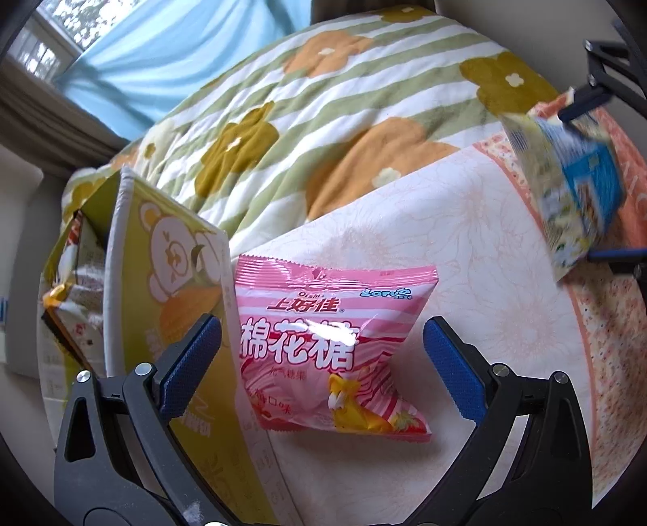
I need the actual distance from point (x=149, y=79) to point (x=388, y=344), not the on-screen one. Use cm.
Approximately 143.7 cm.

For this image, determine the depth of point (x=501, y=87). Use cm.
35.8 cm, roughly.

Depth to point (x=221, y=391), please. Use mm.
It's roughly 127 mm from the lens.

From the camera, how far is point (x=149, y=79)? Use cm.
Roughly 79.7 cm.

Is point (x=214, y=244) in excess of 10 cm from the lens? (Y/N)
Y

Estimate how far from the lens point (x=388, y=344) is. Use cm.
I'd say 10.0 cm.

